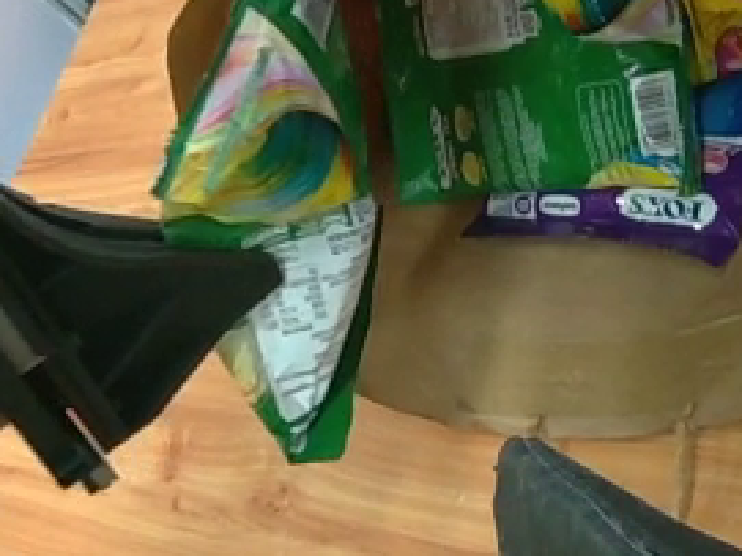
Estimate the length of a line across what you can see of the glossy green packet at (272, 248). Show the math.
Physical size ≈ 15.6 cm
Opposite edges: (235, 4), (305, 462)
Size in pixels = √((305 − 235)² + (462 − 4)²) = 463 px
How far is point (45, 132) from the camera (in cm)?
92.5
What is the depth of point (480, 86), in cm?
51.9
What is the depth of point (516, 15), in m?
0.487
